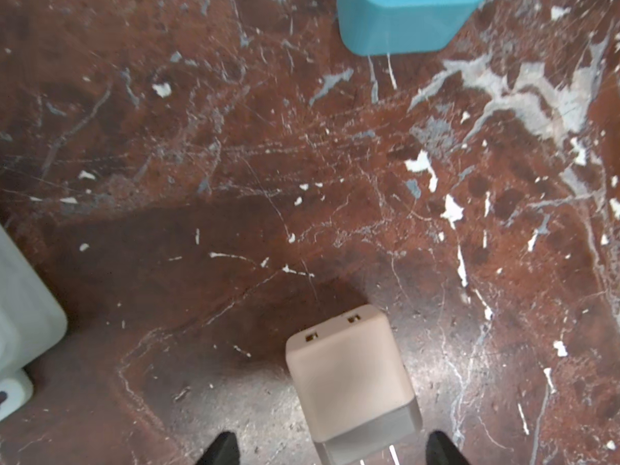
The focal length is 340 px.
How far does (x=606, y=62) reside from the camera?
15.4 cm

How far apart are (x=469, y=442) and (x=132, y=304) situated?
159 mm

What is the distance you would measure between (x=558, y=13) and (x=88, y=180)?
210mm

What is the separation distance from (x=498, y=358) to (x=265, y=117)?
0.472ft

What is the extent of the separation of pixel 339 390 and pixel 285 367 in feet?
0.105

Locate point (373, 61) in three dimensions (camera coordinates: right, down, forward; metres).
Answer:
(0.027, -0.066, 0.147)

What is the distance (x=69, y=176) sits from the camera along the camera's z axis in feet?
0.459

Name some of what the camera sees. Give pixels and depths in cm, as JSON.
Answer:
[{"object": "pale pink plug", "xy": [351, 383], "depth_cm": 12.2}]

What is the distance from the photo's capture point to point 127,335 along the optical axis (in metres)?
0.141

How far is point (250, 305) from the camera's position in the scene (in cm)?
14.4

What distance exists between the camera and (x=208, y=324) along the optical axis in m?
0.143

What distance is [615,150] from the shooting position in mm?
155

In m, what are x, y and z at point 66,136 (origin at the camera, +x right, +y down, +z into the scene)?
(-0.092, -0.034, 0.140)

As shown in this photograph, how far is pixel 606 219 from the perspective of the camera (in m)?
0.155

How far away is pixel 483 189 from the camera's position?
0.495 feet
